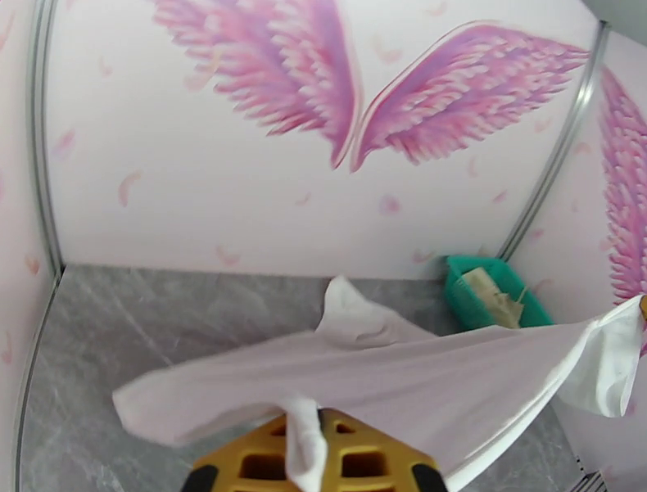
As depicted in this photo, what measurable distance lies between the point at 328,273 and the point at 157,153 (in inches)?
18.60

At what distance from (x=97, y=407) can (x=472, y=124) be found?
0.885 m

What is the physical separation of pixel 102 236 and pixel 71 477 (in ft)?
1.570

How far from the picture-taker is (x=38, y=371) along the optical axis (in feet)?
1.256

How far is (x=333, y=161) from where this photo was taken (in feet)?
2.114

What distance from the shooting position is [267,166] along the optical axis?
616 millimetres

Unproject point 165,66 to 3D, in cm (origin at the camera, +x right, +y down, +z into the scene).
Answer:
(-25.1, -29.0, 45.0)

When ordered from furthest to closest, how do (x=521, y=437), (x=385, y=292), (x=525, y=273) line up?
1. (x=525, y=273)
2. (x=385, y=292)
3. (x=521, y=437)

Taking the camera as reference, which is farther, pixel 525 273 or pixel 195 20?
pixel 525 273

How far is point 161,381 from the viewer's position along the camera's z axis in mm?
462

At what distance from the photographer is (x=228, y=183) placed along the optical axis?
0.615m

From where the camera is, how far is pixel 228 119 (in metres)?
0.541

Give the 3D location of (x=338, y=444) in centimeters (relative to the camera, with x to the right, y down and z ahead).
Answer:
(0.4, 4.5, 6.9)

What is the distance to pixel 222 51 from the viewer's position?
0.464 metres

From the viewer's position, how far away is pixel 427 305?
2.724 ft

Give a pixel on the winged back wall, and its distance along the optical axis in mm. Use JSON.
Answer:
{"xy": [242, 201], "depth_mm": 647}

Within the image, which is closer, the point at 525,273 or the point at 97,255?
the point at 97,255

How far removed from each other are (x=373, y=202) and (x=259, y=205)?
0.786ft
